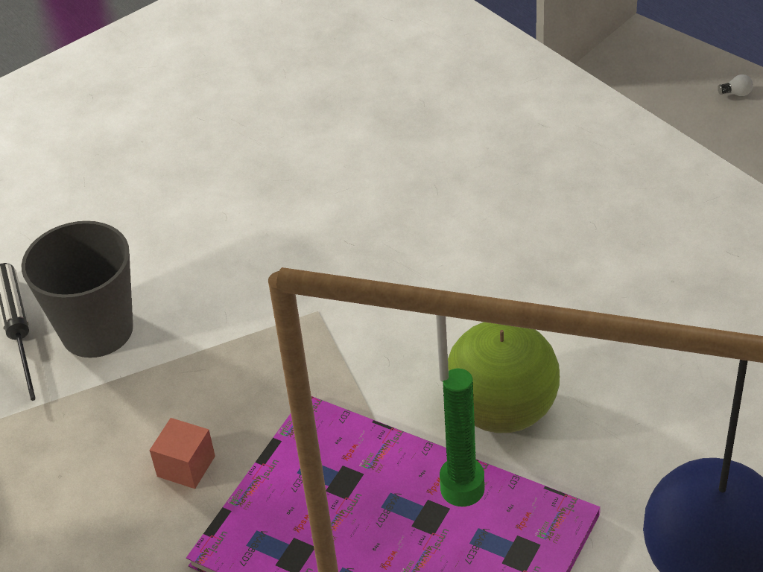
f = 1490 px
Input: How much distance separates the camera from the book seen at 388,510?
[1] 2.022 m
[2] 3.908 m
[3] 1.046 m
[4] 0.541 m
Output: 3
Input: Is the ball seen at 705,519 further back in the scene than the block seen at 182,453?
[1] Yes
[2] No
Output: 2
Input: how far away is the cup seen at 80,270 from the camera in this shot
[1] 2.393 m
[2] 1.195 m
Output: 2
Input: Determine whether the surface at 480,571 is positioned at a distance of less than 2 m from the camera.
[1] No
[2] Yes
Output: 2
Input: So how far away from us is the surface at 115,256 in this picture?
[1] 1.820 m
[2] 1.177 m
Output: 2
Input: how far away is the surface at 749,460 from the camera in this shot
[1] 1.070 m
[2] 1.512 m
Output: 1
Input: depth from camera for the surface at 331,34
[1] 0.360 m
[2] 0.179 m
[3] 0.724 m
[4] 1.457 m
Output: 4
